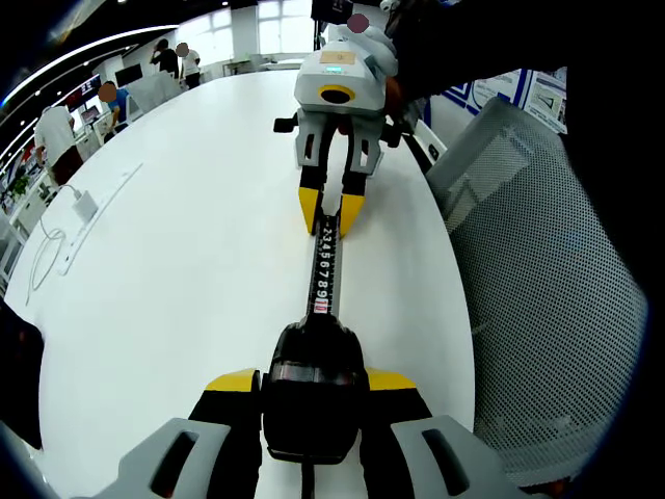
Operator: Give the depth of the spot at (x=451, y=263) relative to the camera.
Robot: ~0.220 metres.
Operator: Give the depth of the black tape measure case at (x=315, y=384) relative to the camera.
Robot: ~0.076 metres.
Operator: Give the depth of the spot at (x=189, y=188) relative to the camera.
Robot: ~0.276 metres.
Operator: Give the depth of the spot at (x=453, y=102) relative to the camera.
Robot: ~1.394 metres.
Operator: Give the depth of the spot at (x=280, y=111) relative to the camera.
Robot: ~0.471 metres.
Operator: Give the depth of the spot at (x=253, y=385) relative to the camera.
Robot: ~0.085 metres.
